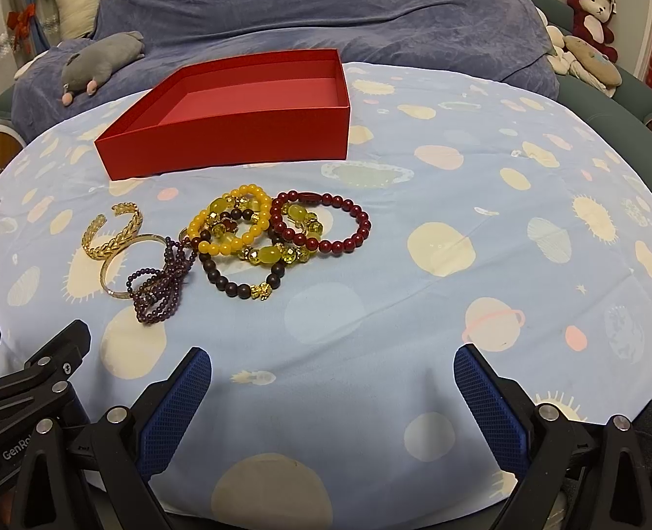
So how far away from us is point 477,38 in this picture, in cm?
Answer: The distance between the lens and point 477,38 is 81.9 cm.
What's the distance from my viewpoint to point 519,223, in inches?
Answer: The camera is separated from point 519,223 by 7.9 in.
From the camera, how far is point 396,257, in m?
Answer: Point 396,257 lies at roughly 0.182 m from the camera.
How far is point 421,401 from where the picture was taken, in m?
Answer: Point 421,401 lies at roughly 0.128 m from the camera.
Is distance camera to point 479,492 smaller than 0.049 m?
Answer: No.
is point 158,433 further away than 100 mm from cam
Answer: No.
